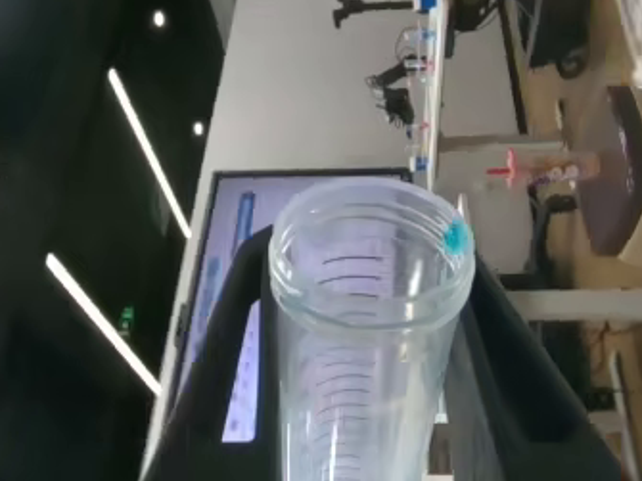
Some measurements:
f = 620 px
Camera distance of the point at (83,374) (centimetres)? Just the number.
434
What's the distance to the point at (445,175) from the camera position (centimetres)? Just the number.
388
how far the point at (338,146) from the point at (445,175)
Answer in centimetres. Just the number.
69
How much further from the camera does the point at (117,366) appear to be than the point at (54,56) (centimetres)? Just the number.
64
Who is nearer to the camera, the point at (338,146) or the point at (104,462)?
point at (338,146)
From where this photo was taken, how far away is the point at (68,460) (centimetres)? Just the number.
424
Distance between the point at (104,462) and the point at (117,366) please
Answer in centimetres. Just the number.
74
